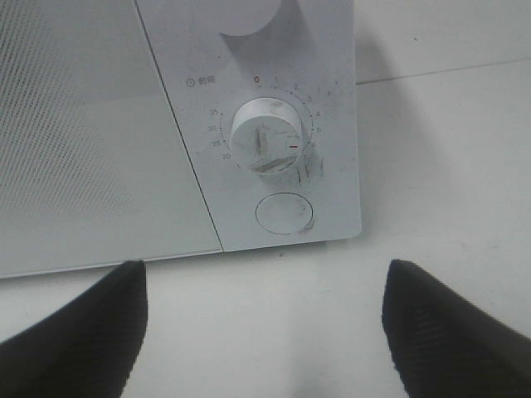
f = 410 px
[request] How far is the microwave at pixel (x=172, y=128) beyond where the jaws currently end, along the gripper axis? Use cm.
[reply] Roughly 11.6 cm.
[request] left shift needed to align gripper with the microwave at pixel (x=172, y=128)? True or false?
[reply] True.
